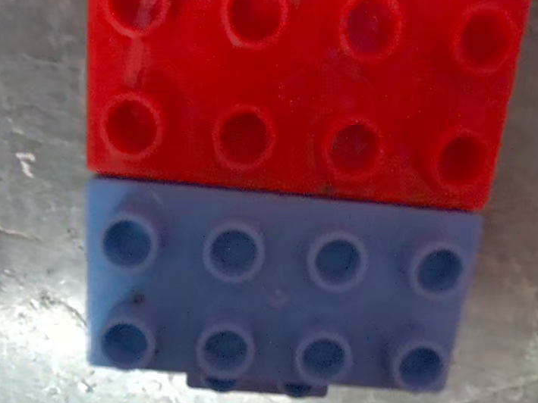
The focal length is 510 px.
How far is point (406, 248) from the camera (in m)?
0.082
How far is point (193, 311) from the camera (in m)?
0.083
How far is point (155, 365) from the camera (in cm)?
8.5
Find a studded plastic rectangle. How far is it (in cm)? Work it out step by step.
Position in the image: (284, 74)
Endpoints: (88, 52), (507, 99)
Apparent size = sqrt((507 - 88)^2 + (99 - 52)^2) = 422 px
Physical size ≈ 6.2 cm
Depth = focal length * physical size / apparent size = 510 * 6.2 / 422 = 7.5 cm
